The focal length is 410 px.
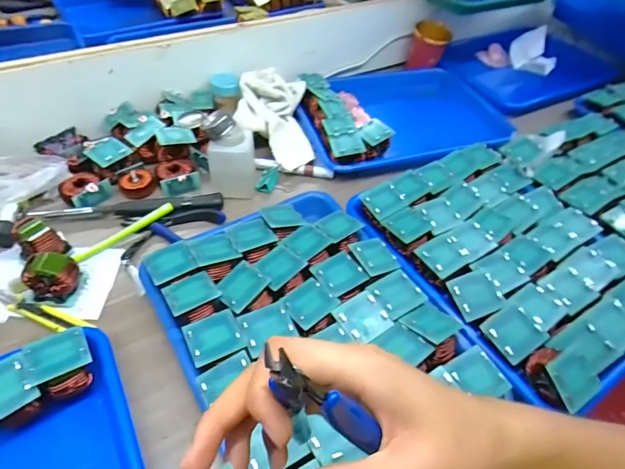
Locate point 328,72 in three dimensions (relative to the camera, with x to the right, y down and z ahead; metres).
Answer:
(0.032, -0.312, 0.791)

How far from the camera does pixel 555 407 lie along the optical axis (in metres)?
0.366

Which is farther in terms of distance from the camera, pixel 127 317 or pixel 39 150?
pixel 39 150

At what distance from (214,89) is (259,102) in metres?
0.078

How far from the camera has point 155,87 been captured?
62.2cm

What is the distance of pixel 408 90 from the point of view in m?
0.820

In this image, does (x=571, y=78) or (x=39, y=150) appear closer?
(x=39, y=150)

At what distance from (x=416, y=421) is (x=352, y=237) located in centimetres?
33.2

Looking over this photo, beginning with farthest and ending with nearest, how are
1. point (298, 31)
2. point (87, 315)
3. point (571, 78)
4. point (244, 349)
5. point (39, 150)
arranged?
point (571, 78) > point (298, 31) > point (39, 150) > point (87, 315) > point (244, 349)

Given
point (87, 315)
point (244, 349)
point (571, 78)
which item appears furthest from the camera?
point (571, 78)

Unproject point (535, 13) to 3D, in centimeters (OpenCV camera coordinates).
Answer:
(54.3, -54.0, 100.0)

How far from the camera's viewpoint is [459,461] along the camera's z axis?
6.10 inches

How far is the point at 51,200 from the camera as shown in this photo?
0.547 metres

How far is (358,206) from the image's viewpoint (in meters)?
0.528

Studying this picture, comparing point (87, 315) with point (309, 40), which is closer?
point (87, 315)

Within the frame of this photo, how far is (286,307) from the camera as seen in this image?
0.398 meters

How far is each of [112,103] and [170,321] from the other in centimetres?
37.5

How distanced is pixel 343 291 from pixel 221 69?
446 millimetres

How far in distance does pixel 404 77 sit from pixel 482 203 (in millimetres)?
412

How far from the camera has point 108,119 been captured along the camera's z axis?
1.972 ft

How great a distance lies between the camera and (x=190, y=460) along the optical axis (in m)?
0.161

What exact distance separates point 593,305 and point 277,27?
0.596 m

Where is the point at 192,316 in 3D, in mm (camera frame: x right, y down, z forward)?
(-118, 80, 403)
